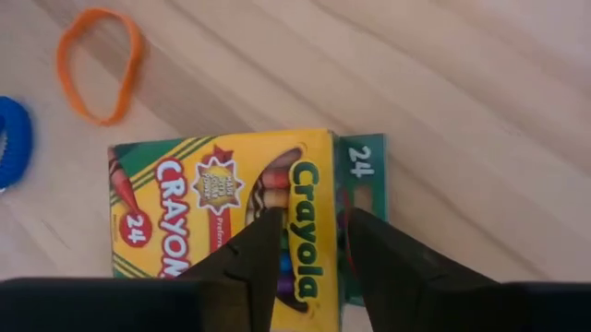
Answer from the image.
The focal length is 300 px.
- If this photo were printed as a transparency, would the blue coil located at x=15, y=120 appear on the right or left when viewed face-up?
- Left.
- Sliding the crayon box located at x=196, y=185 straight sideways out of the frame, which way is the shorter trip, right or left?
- Left.
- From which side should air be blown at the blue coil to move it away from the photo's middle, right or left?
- Right.
